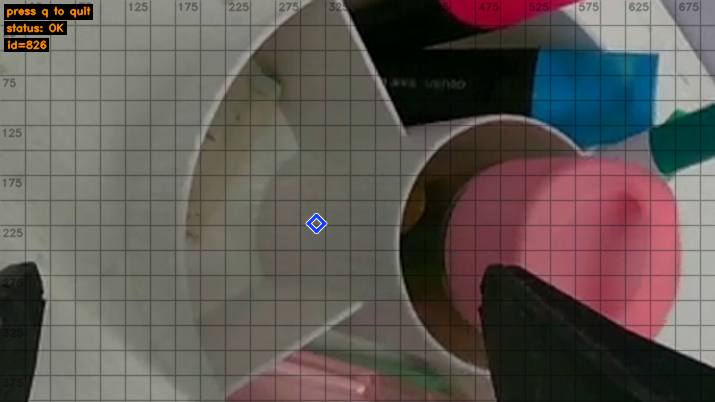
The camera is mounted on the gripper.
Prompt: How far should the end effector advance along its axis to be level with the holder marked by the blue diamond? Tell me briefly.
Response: 5.4 cm ahead.

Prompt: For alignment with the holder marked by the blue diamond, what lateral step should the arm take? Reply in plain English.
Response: 1.4 cm right to line up with the holder marked by the blue diamond.

